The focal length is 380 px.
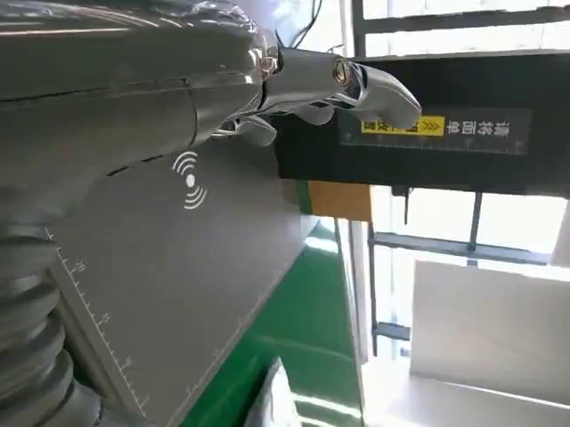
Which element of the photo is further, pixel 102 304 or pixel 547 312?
pixel 547 312

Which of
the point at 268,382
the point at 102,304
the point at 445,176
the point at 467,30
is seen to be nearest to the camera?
the point at 102,304

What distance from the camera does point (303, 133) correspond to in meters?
0.480

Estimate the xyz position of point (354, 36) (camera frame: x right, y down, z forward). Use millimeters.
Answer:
(562, -1410, 2996)

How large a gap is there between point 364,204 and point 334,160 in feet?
0.658

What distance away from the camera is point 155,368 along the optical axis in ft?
1.166

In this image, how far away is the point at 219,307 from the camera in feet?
1.448

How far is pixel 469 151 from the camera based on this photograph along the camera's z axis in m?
0.394

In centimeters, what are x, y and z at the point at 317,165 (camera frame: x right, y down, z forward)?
(4.3, -6.2, 48.9)

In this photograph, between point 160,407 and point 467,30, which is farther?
point 467,30

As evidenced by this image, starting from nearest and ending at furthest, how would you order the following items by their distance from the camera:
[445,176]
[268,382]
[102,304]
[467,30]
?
[102,304], [445,176], [268,382], [467,30]

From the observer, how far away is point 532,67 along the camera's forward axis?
33.4 cm

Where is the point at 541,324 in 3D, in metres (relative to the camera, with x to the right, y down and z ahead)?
(2.070, 0.897, 2.847)

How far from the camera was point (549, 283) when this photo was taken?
8.810 ft

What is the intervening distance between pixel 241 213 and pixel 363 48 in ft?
9.677

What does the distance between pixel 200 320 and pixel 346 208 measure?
35.2cm

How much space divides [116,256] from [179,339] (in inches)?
4.73

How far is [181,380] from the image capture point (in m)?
0.390

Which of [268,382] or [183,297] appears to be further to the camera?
[268,382]

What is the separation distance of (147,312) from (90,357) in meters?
0.059

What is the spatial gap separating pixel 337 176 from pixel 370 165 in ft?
0.153

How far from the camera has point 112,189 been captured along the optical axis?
0.300m

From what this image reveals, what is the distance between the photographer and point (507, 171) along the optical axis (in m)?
0.384
